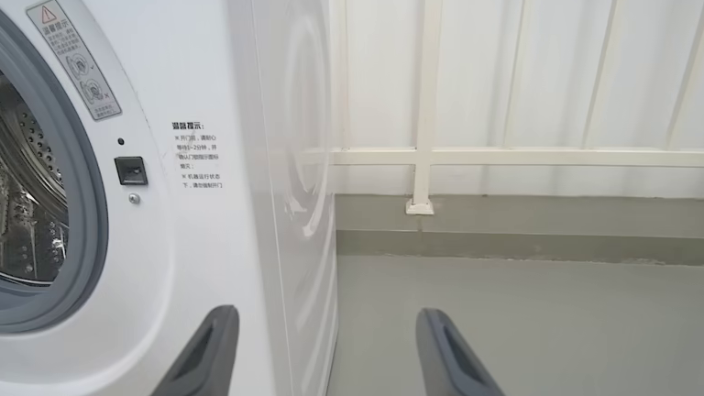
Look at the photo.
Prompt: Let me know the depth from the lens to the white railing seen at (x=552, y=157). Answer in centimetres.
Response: ~111.9 centimetres

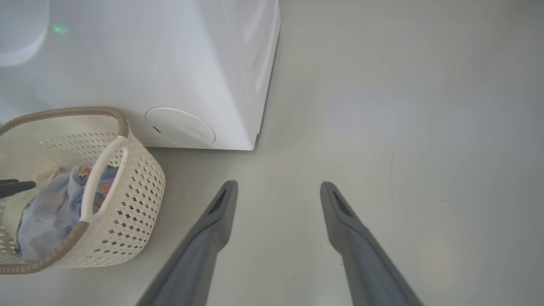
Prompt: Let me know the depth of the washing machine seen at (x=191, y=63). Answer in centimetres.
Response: ~22.4 centimetres

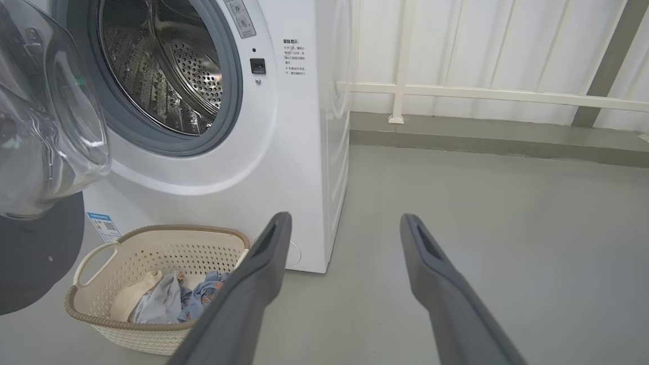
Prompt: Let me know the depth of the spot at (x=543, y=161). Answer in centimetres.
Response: ~106.5 centimetres

